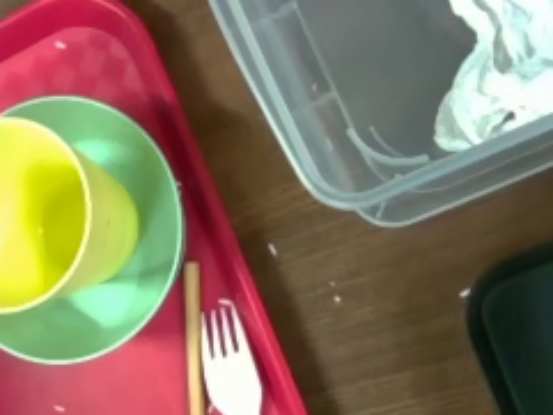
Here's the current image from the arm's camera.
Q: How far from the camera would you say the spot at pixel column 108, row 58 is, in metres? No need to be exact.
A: It's about 0.38 metres away.
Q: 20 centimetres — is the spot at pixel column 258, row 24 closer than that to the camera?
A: no
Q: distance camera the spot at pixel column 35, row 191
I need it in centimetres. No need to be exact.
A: Estimated at 34 centimetres.
